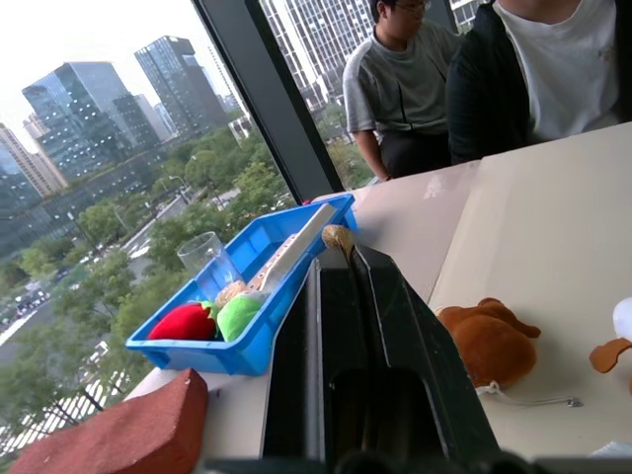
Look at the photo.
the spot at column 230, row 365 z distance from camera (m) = 0.444
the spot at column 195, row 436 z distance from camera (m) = 0.388
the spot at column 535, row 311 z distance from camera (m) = 0.337
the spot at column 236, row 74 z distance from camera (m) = 1.190
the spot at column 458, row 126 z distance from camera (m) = 0.861
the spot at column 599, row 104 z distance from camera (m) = 0.783
